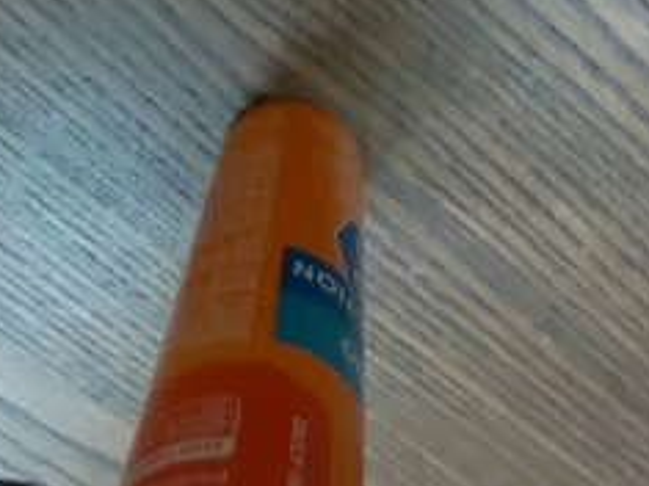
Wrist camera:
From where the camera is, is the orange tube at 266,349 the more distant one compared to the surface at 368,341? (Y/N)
N
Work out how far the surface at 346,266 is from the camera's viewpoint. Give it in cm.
From the lens, the surface at 346,266 is about 12.7 cm away.
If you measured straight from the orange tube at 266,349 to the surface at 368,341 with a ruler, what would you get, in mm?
distance from the orange tube at 266,349 to the surface at 368,341 is roughly 89 mm
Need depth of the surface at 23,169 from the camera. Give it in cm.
Relative to the camera, the surface at 23,169 sits at a depth of 17.2 cm.
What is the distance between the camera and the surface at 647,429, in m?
In this image, the depth of the surface at 647,429 is roughly 0.201 m.
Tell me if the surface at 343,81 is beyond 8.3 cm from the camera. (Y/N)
Y
